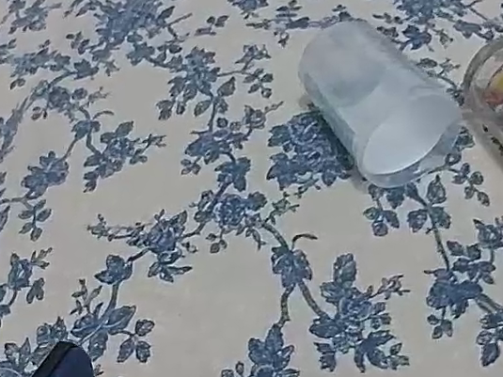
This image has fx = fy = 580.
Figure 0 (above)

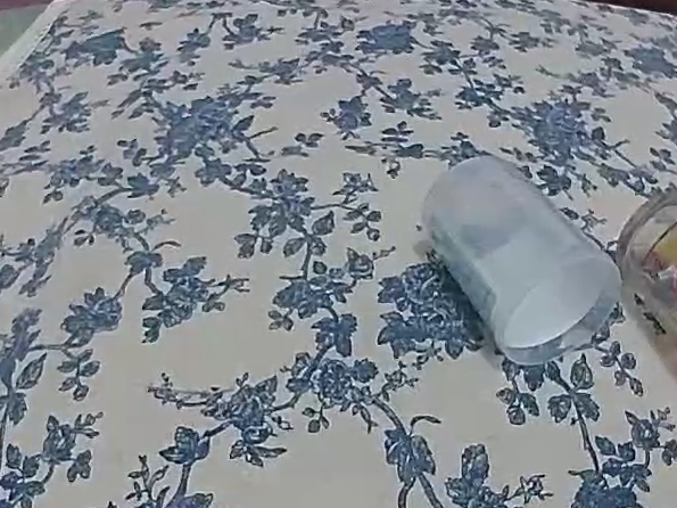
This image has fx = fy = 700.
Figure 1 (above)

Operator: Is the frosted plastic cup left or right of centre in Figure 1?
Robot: Right
